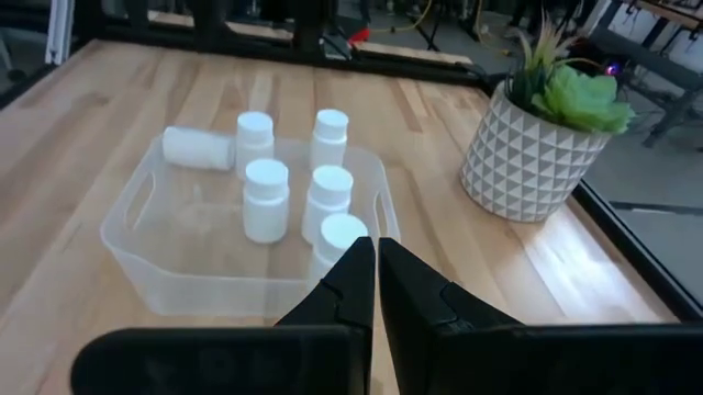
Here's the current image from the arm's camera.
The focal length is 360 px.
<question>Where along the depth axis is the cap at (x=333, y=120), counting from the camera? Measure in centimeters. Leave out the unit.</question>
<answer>39.3</answer>
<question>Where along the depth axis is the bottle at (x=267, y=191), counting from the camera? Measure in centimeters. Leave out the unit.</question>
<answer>29.2</answer>
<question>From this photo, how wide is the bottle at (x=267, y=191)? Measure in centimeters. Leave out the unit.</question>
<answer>3.7</answer>
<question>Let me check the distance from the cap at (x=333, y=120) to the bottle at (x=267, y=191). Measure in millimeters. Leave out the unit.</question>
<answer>138</answer>
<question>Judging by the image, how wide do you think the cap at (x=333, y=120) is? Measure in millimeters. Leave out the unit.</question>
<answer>33</answer>
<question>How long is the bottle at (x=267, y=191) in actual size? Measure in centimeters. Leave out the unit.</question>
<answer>7.9</answer>
